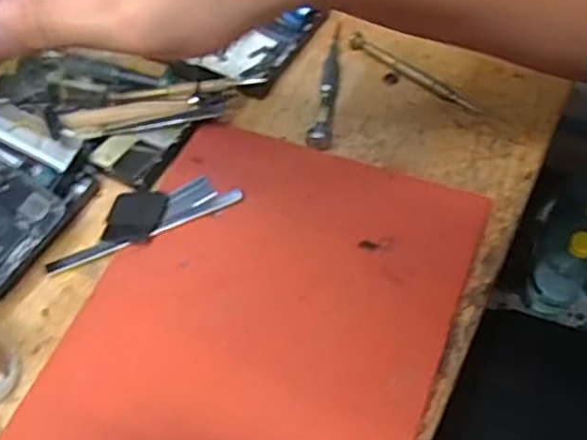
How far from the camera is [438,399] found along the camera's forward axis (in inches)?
14.77

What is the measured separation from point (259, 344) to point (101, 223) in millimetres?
135

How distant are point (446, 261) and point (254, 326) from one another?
11.9cm

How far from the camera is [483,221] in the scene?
16.88 inches

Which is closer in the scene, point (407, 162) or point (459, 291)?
point (459, 291)

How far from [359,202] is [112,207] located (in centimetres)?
16.0

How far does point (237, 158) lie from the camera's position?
1.515 feet

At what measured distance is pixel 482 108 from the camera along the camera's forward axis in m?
0.479

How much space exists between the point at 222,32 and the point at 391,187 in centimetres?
23.5

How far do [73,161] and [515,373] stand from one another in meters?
0.323

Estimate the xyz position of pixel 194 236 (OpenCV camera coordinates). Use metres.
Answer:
(-0.061, 0.010, 0.432)

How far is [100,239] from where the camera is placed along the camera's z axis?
1.432 feet

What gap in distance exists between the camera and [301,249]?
1.390 ft

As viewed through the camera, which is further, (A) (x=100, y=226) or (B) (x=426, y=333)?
(A) (x=100, y=226)

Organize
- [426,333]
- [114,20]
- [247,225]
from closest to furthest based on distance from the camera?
1. [114,20]
2. [426,333]
3. [247,225]

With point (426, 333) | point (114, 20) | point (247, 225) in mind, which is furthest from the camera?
point (247, 225)

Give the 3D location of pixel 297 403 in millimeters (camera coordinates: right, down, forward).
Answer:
(2, 97, 373)

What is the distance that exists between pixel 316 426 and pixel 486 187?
185 mm

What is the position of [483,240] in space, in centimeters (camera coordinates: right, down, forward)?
(11.5, 1.2, 42.5)

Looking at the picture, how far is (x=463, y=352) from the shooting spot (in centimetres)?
38.9

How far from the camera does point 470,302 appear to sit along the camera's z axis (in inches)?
15.86

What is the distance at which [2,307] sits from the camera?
0.414 m
